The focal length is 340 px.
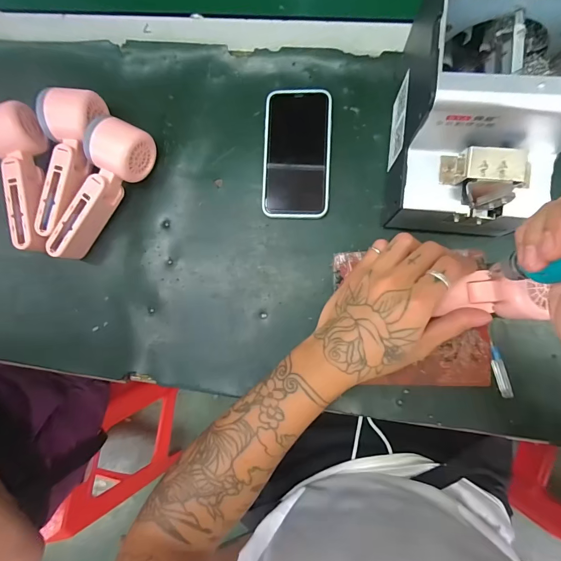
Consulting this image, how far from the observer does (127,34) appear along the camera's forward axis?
1.344 feet

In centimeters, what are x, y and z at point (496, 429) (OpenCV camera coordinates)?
(22.4, 15.4, 35.3)

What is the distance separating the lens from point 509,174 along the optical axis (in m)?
0.27

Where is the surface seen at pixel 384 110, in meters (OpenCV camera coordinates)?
(0.118, -0.192, 0.384)

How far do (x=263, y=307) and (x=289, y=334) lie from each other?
4.3cm

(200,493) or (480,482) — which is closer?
(200,493)

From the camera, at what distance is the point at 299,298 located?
1.259 ft

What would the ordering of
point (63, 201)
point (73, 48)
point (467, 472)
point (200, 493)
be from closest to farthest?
point (200, 493), point (63, 201), point (73, 48), point (467, 472)

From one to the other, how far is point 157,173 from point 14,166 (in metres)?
0.15

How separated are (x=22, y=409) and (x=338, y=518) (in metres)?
0.48

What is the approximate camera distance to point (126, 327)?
39.8 centimetres

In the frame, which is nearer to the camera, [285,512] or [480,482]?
[285,512]

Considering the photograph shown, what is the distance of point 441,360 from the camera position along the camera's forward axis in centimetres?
32.6

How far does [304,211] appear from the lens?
0.38 metres

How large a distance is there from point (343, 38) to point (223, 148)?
0.18 m

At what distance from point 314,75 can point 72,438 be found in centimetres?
66.5

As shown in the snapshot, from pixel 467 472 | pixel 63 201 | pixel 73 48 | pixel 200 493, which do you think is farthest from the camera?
pixel 467 472

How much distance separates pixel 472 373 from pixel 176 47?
1.592 ft

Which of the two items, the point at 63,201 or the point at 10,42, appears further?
the point at 10,42

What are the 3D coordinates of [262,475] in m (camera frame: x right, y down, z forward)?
(-0.017, 0.179, 0.313)

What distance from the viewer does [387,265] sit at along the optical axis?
288 millimetres

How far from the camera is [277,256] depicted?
390 millimetres

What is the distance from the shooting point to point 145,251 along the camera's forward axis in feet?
1.31
